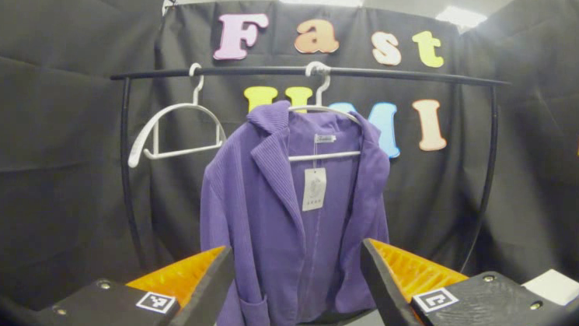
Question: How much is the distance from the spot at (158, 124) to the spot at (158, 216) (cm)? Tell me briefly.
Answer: The 3D distance between the spot at (158, 124) and the spot at (158, 216) comes to 50.8 cm.

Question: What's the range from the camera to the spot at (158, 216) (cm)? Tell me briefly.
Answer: Along the camera's viewing axis, the spot at (158, 216) is 105.7 cm out.

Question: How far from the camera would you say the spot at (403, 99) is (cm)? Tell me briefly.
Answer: Measured from the camera, the spot at (403, 99) is 117.1 cm away.

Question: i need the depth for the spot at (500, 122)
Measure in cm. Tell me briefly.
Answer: The spot at (500, 122) sits 88.5 cm from the camera.

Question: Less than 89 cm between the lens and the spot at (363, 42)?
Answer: no

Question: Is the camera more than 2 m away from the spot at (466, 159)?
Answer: no

